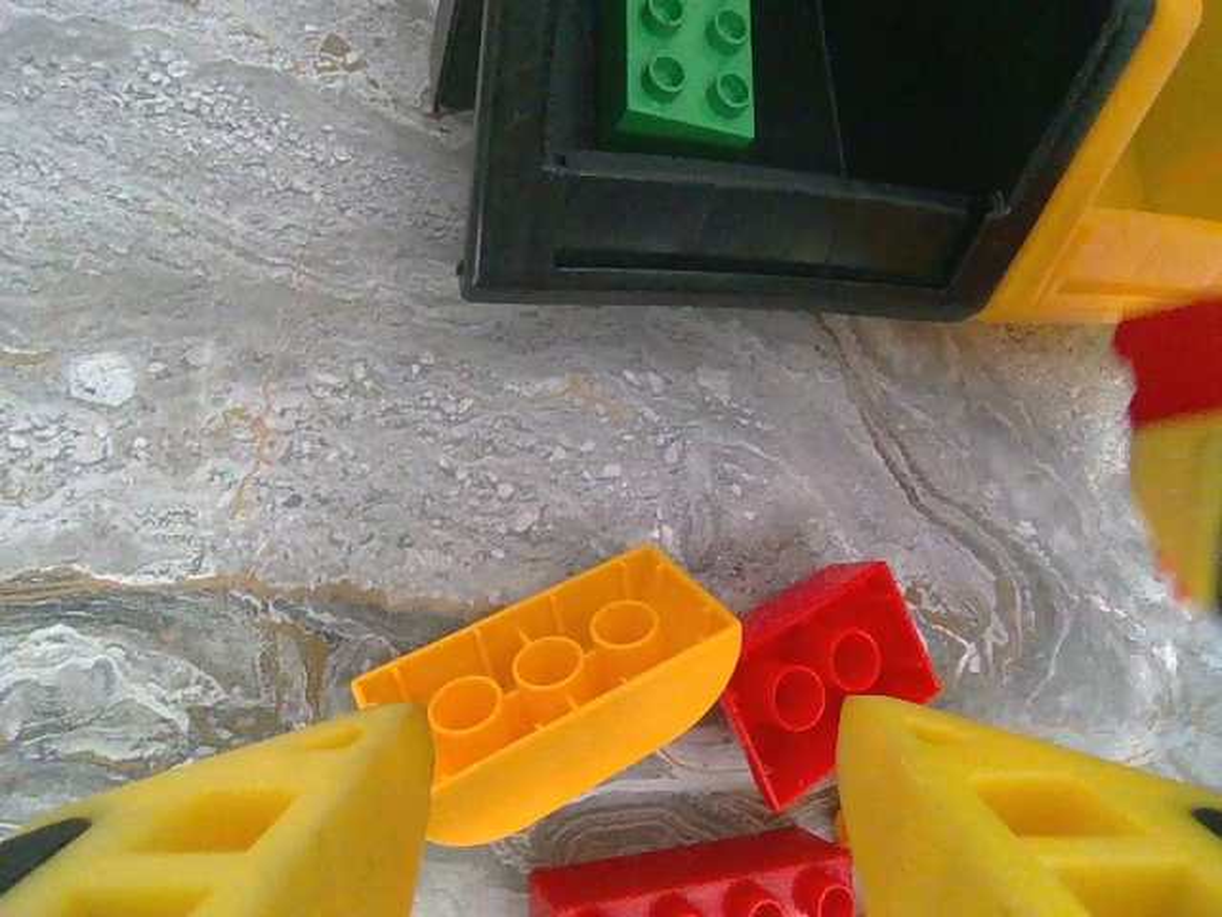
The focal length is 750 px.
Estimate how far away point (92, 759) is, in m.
0.126
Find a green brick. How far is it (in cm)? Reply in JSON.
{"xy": [676, 56], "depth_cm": 16.5}
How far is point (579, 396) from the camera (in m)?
0.169
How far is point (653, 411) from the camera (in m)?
0.175
